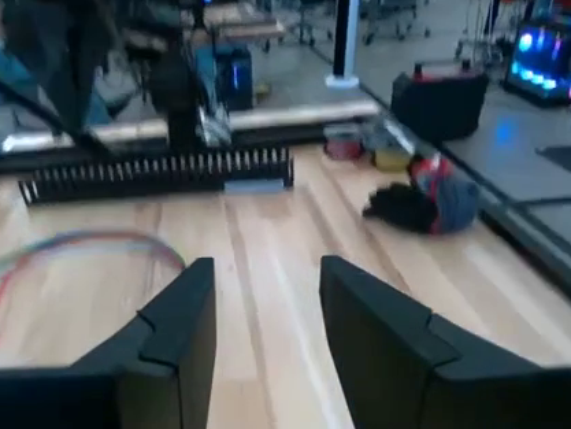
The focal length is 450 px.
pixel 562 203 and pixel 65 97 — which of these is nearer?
pixel 65 97

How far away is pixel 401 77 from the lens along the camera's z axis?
2.934 metres

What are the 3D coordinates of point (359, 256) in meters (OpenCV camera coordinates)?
(0.083, 0.049, 0.528)

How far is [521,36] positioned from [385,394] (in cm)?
455.7

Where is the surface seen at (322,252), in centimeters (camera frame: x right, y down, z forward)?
(4.1, 4.5, 53.2)

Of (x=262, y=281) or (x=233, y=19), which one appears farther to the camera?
(x=233, y=19)

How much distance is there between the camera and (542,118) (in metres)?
3.473

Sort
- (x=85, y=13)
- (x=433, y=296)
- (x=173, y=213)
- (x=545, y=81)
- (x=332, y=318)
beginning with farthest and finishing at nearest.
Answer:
1. (x=545, y=81)
2. (x=173, y=213)
3. (x=433, y=296)
4. (x=85, y=13)
5. (x=332, y=318)

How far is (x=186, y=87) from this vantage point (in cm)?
68.6

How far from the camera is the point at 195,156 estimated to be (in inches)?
27.35

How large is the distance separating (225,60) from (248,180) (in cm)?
222.5

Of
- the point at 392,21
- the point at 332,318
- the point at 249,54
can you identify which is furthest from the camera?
the point at 392,21

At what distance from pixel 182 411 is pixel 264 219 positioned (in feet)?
1.727

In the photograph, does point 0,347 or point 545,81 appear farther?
point 545,81

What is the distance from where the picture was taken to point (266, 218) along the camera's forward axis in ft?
1.951

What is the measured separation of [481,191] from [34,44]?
0.500 meters

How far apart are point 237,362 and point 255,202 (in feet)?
0.913

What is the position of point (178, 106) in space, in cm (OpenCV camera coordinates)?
(-17.6, -17.8, 70.9)

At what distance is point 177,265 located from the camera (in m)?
0.506

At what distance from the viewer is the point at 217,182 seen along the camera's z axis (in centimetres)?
65.3

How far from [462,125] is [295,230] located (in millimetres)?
2873

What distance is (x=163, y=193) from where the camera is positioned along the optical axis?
25.37 inches

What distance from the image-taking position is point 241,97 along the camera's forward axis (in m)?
2.927
